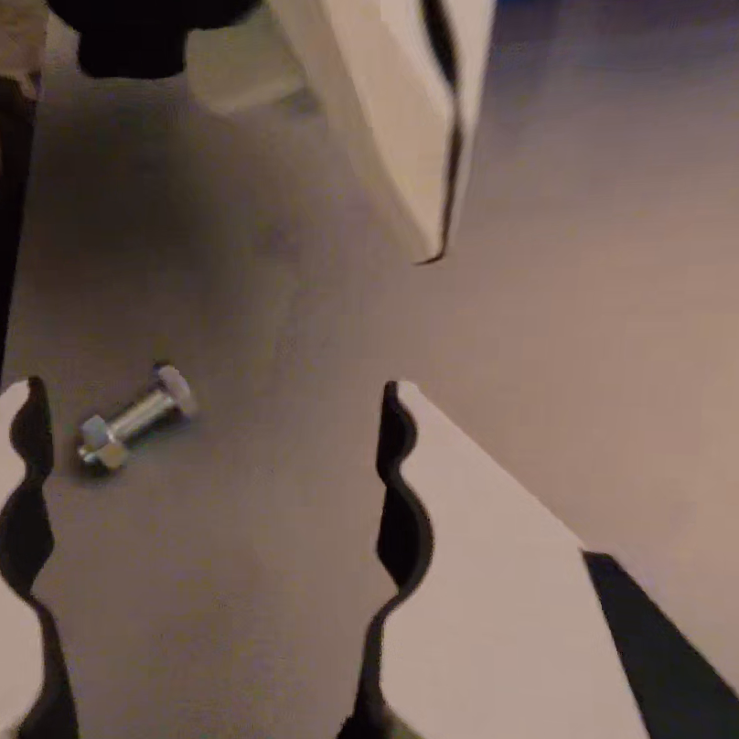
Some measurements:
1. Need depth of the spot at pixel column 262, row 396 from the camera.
roughly 8.8 in
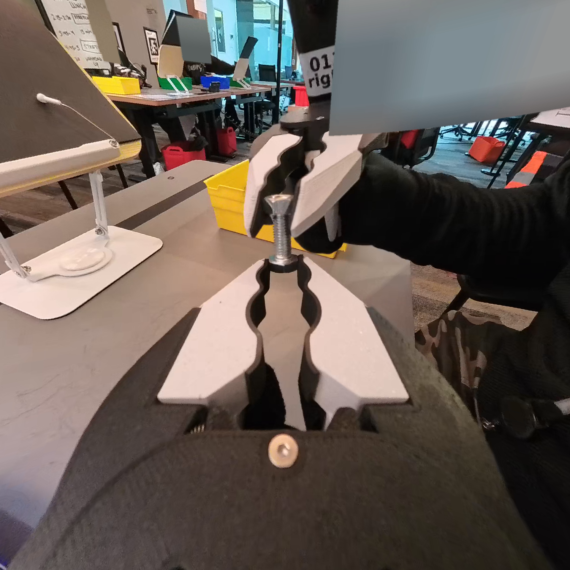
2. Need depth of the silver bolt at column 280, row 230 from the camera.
roughly 4.9 in
